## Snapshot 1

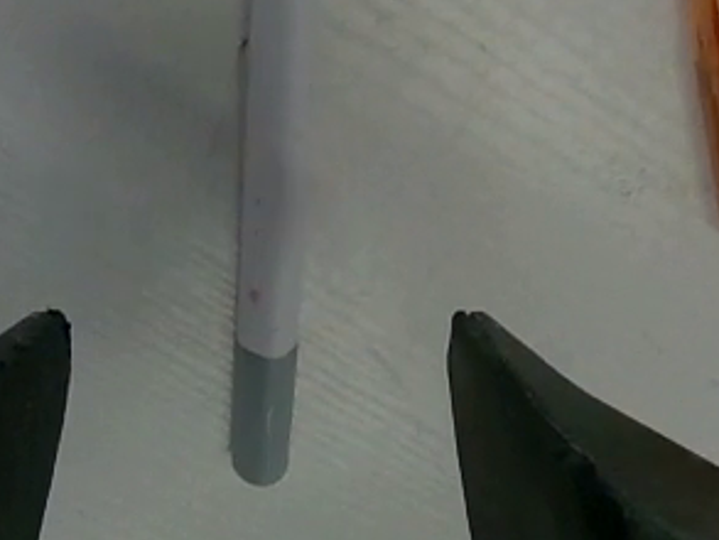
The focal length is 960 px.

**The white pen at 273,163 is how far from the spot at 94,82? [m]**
around 0.039 meters

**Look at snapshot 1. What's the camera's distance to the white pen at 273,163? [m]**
around 0.192 meters

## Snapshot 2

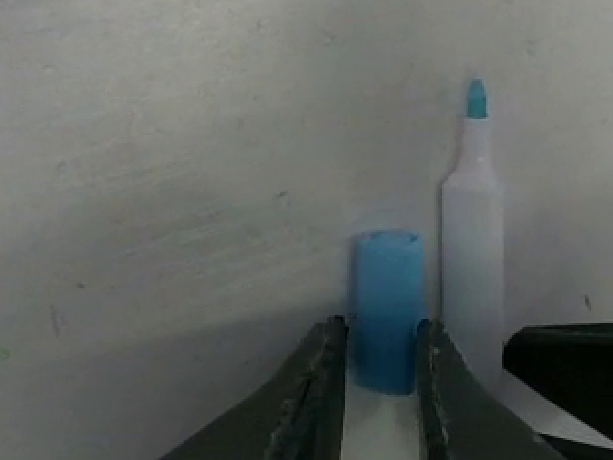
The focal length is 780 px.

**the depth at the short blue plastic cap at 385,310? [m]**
around 0.150 meters

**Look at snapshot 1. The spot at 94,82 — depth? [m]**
around 0.180 meters

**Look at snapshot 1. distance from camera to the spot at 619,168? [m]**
around 0.207 meters

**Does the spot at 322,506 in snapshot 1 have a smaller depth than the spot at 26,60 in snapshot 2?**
nope

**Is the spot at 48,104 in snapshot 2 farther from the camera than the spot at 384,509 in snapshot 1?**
nope

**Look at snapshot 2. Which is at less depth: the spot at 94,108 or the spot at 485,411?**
the spot at 485,411

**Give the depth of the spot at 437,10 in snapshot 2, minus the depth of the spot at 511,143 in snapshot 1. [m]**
-0.056 meters

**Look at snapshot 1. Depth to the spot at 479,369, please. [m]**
around 0.127 meters

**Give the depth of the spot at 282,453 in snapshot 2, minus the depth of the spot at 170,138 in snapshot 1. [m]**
-0.100 meters

